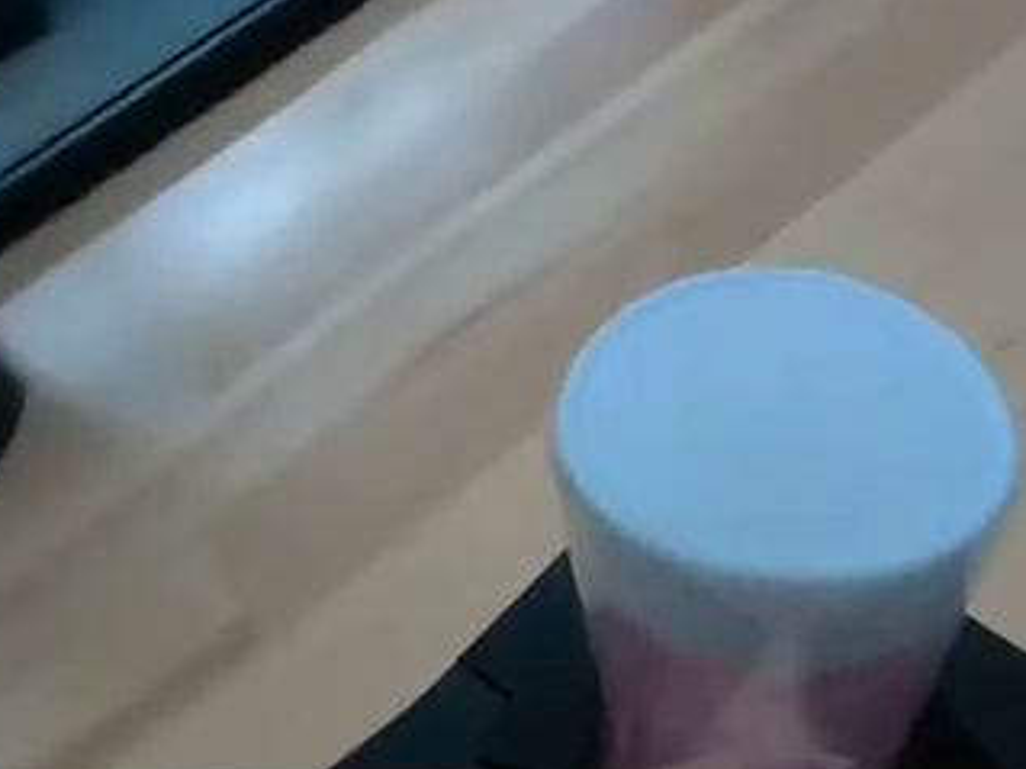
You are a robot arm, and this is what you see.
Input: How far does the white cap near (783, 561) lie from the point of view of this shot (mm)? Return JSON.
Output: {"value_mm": 55}
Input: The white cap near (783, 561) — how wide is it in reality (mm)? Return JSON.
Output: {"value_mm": 26}
